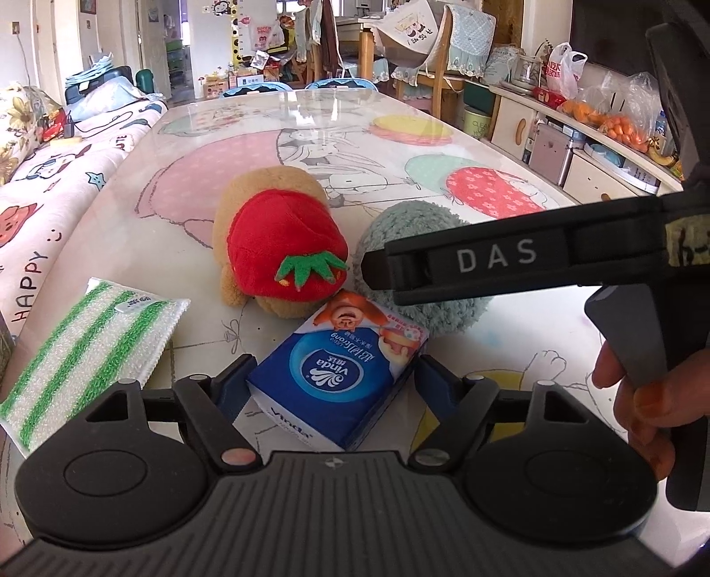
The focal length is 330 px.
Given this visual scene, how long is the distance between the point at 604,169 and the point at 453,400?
4.429ft

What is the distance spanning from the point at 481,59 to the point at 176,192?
184.6 centimetres

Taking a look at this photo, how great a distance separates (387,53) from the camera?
1628 millimetres

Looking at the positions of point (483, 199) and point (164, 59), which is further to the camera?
point (164, 59)

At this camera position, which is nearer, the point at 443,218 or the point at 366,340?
the point at 366,340

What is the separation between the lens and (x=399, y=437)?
12.2cm

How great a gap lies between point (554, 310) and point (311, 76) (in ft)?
8.125

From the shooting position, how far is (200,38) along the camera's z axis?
2636 millimetres

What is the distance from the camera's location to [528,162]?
1.274 m

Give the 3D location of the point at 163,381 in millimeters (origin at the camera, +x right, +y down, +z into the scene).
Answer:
(-84, 48, 140)

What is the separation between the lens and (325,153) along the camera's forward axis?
0.354 metres

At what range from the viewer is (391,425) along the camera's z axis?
126 mm

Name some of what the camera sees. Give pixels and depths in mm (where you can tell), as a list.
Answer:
- blue Vinda tissue pack (337,377): 115 mm
- green-striped white sponge cloth (89,351)
- red strawberry cap (280,249)
- teal fuzzy ball (414,220): 152 mm

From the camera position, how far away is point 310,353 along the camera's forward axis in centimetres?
12.3

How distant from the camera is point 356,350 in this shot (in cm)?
12.5

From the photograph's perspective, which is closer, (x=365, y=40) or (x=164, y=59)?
(x=365, y=40)

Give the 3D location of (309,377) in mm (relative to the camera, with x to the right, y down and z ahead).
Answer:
(-10, 34, 116)

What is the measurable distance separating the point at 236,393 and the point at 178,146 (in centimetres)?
42.4
